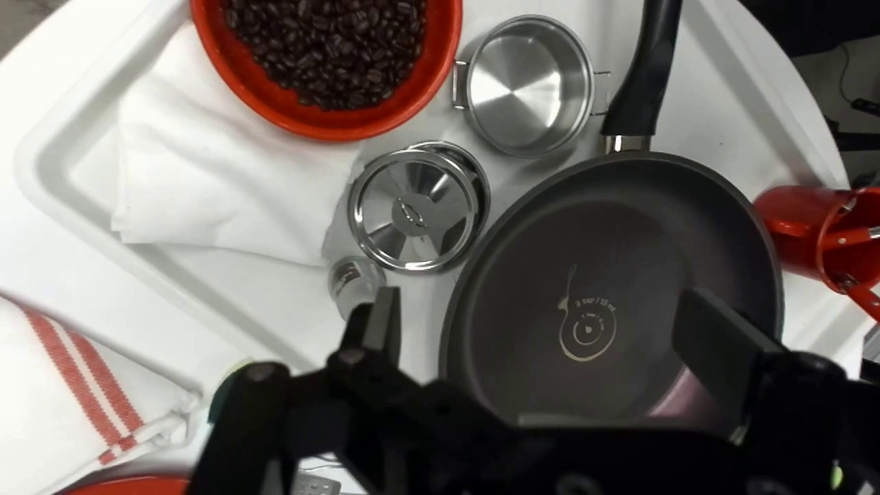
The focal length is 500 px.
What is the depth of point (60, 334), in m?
0.335
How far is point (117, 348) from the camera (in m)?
0.363
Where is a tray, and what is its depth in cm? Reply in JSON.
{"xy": [255, 296], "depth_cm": 38.1}
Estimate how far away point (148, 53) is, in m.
0.319
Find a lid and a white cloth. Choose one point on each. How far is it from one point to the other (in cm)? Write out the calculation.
Lid: at (414, 201), depth ≈ 38.7 cm
White cloth: at (234, 184), depth ≈ 32.4 cm
Offset across the image ≈ 11.2 cm
Depth offset = 38.7 - 32.4 = 6.3 cm
Total distance = sqrt(offset across the image^2 + depth offset^2) = sqrt(11.2^2 + 6.3^2) = 12.9 cm
